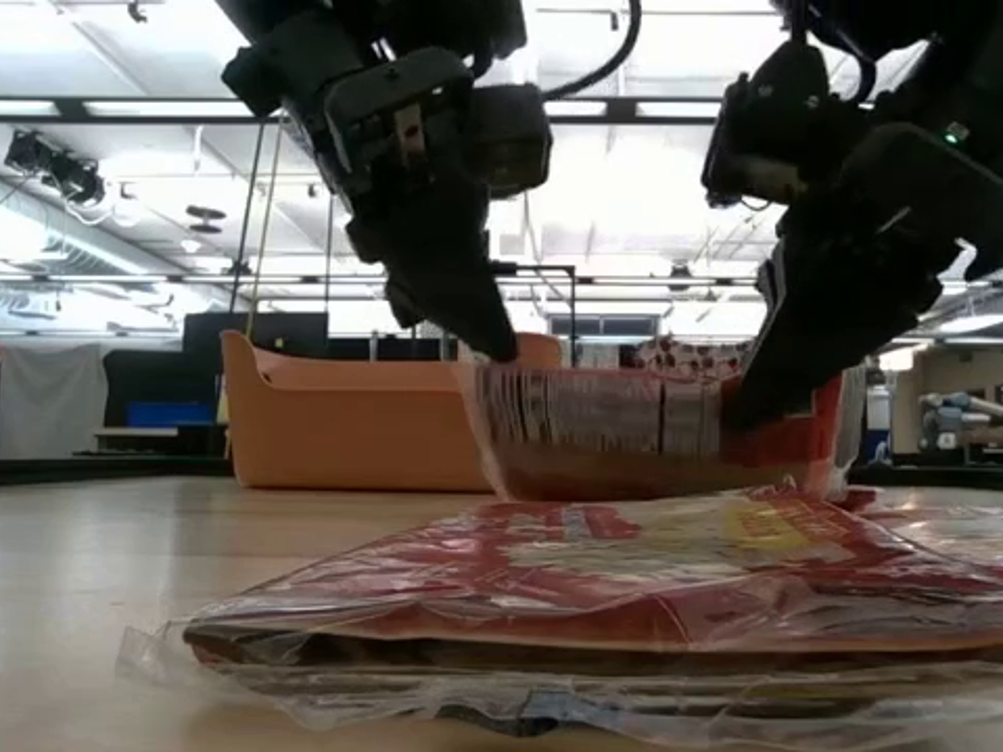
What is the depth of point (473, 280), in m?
0.307
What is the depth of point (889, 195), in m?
0.200
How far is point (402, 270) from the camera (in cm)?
30.8
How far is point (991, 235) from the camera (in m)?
0.195
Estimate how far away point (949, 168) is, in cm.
19.8
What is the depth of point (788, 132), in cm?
25.9
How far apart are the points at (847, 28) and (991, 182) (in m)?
0.116
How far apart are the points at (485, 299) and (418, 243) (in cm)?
3.9
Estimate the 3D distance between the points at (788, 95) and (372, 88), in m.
0.155
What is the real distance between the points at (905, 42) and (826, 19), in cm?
3.3
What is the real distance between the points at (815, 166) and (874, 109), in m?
0.031
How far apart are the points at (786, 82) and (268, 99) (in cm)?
27.1
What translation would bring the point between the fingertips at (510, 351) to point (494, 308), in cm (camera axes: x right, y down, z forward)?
-0.7, -2.0, -0.7
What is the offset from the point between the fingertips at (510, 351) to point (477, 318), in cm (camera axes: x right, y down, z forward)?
-1.5, -1.5, -0.9
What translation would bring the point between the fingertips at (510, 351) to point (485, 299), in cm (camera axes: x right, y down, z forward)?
-1.1, -2.3, -0.7
